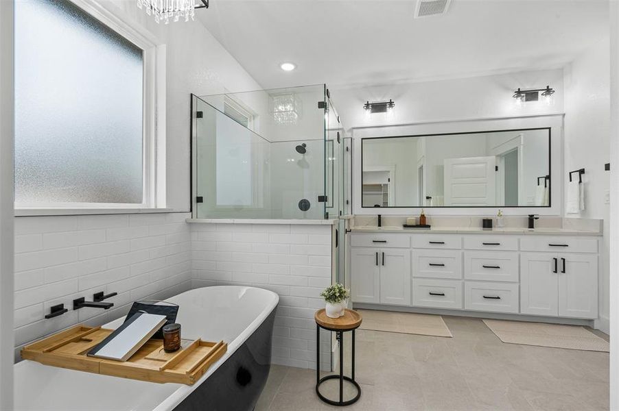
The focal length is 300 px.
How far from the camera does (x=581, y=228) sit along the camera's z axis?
3.09 meters

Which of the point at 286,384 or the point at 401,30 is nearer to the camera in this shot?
the point at 286,384

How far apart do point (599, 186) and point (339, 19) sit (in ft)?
9.50

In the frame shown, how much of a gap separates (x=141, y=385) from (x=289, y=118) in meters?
1.97

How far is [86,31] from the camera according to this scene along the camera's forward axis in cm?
168

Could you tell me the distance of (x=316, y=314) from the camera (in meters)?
1.96

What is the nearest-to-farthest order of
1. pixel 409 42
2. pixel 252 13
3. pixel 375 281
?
pixel 252 13 → pixel 409 42 → pixel 375 281

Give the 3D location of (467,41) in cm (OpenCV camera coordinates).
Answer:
(152, -158, 286)

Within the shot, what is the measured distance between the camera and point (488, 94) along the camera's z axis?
3562mm

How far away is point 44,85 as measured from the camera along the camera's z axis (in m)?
1.45

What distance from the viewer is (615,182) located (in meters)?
0.69

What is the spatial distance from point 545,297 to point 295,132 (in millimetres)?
2969

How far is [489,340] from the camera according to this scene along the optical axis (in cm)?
266

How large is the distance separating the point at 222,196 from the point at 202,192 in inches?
6.5

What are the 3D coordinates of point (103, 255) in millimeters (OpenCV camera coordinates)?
(-1152, 278, 1667)

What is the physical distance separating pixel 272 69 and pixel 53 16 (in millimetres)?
2184

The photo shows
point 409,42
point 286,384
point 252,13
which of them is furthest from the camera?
point 409,42

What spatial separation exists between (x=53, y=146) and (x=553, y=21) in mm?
3786

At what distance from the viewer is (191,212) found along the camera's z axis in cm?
246

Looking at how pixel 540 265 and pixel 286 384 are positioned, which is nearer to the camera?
pixel 286 384

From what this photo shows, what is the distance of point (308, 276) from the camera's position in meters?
2.17

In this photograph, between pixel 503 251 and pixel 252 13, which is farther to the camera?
pixel 503 251

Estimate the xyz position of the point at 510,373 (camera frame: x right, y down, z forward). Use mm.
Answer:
(1436, 1205, 2135)
